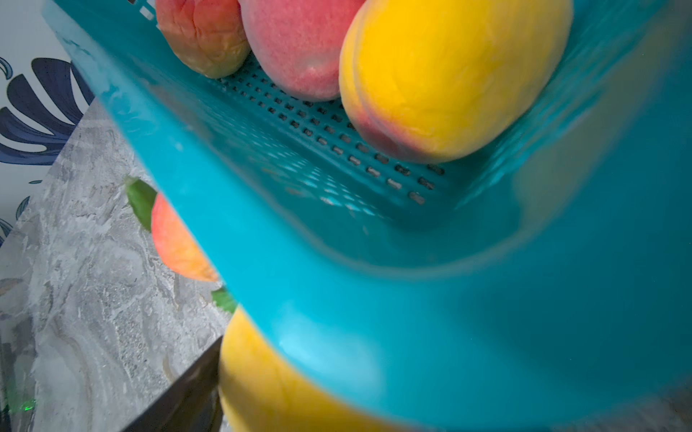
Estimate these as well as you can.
Let me know the depth of point column 329, row 55. Report lengths in mm. Use a full sentence.
Answer:
The z-distance from the camera to point column 329, row 55 is 122 mm.
Out of point column 534, row 15 and point column 172, row 287, which one is the farther away? Use a full sentence.
Answer:
Measured from the camera, the farther of point column 534, row 15 and point column 172, row 287 is point column 172, row 287.
between point column 70, row 229 and point column 231, row 26 which is further from camera
Use a full sentence.
Answer:
As for point column 70, row 229 and point column 231, row 26, the farther away is point column 70, row 229.
What's the camera's distance to point column 241, row 354? Report lengths in mm. Use a full sentence.
Answer:
From where the picture was taken, point column 241, row 354 is about 68 mm away.
Estimate the distance that separates point column 70, row 229 and point column 241, row 354. Report lengths in mm. Use a full sentence.
Answer:
Going straight from point column 70, row 229 to point column 241, row 354 covers 368 mm.
Does point column 184, row 59 fall at a range of less than 400 mm from the camera?
Answer:
yes
